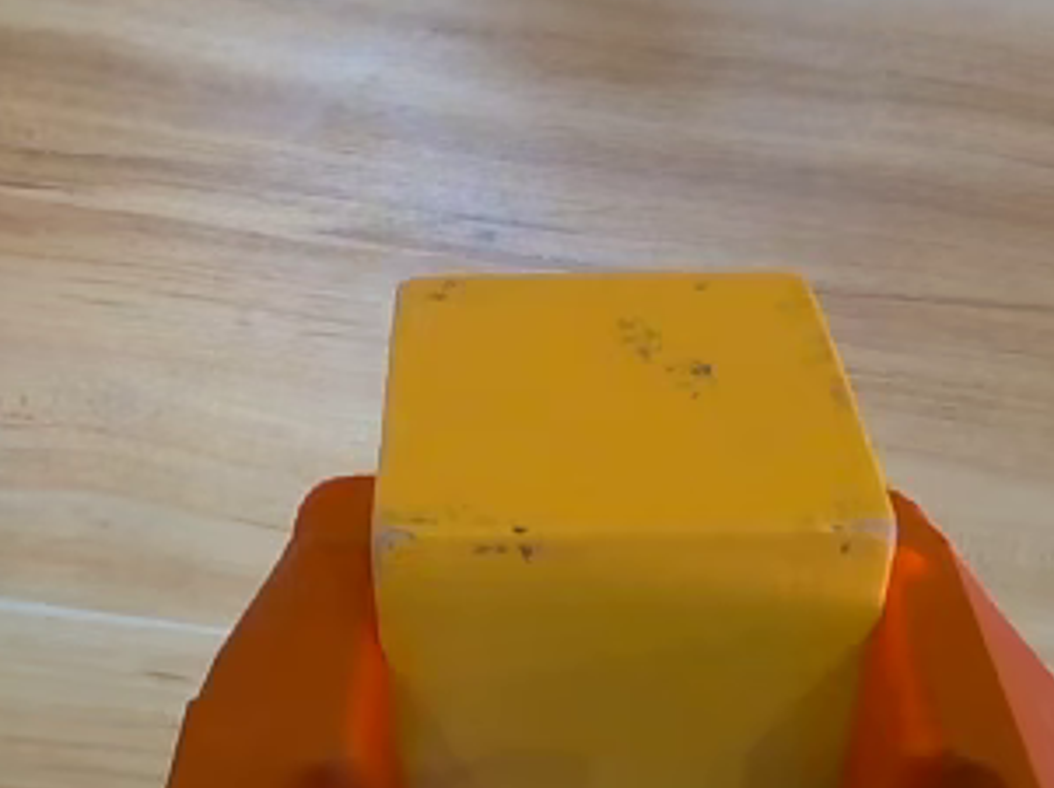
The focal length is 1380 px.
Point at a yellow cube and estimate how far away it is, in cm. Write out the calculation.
Position in the image: (632, 523)
Edges: (376, 560), (887, 560)
Span in the image = 887 - 376 = 511 px
Actual span ≈ 4.4 cm
Depth = focal length × actual span / span in the image = 1380 × 4.4 / 511 = 11.9 cm
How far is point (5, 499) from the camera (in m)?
0.296
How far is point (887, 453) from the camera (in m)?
0.288
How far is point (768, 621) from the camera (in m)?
0.123
